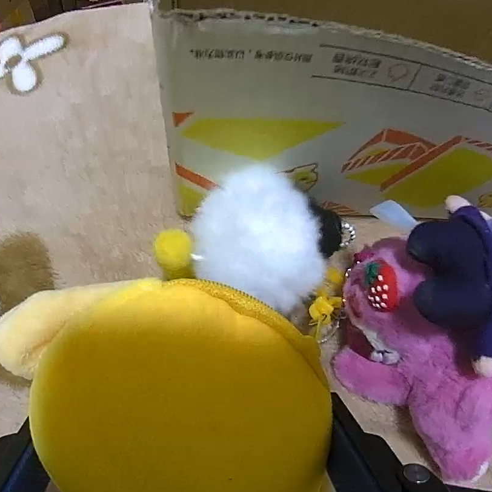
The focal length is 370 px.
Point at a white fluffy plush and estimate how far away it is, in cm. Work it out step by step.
Pixel: (254, 232)
Edges: (199, 208), (324, 261)
Size in pixels = sqrt((324 - 199)^2 + (261 - 208)^2) = 136 px
Actual size ≈ 5.1 cm
Distance from the camera = focal length * actual size / size in pixels = 370 * 5.1 / 136 = 13.9 cm
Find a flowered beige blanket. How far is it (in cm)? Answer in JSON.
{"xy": [5, 172], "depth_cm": 20.0}
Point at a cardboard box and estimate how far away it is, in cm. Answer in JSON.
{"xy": [348, 60], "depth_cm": 8.7}
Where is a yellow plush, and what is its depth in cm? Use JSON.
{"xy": [180, 405], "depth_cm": 8.3}
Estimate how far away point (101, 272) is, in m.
0.17
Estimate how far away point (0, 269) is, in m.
0.18
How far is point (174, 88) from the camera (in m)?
0.10
